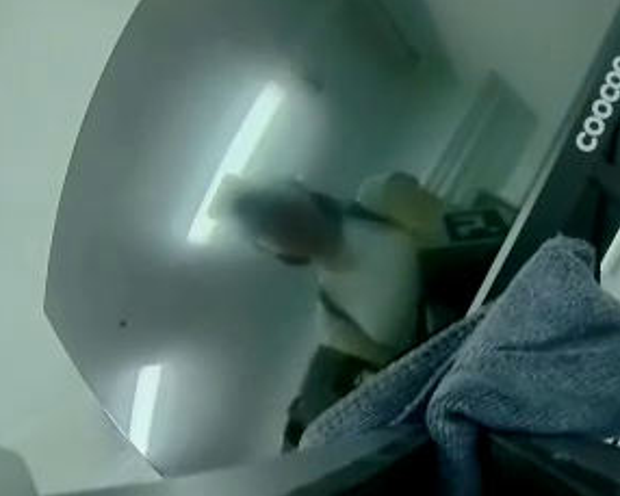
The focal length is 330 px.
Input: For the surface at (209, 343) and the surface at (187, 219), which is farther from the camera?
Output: surface at (209, 343)
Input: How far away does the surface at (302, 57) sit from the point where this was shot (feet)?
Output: 9.8
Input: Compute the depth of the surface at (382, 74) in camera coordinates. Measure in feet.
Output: 8.7
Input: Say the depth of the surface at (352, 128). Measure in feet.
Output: 9.2
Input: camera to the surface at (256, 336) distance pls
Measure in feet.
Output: 11.5
